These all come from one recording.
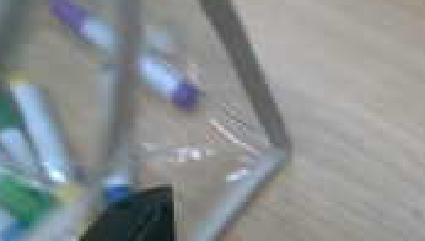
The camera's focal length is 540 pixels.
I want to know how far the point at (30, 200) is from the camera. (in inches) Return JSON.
{"estimate_in": 11.8}
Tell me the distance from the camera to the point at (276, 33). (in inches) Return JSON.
{"estimate_in": 13.5}
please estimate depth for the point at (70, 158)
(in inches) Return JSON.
{"estimate_in": 12.7}
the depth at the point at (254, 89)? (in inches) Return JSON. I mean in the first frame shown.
{"estimate_in": 9.8}
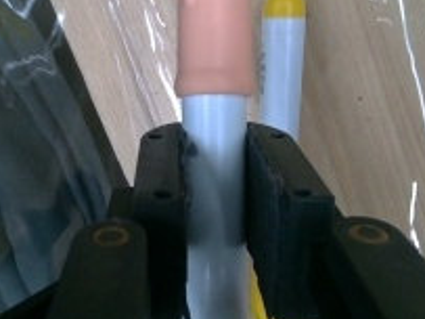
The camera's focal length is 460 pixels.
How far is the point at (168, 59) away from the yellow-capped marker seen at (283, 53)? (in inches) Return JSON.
{"estimate_in": 1.8}
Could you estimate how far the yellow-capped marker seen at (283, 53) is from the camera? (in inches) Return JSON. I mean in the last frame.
{"estimate_in": 6.3}
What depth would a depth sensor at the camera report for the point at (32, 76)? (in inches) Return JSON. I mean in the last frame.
{"estimate_in": 9.0}
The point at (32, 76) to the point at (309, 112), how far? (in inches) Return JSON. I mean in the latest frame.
{"estimate_in": 5.6}
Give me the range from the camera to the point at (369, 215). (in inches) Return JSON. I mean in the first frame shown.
{"estimate_in": 10.6}
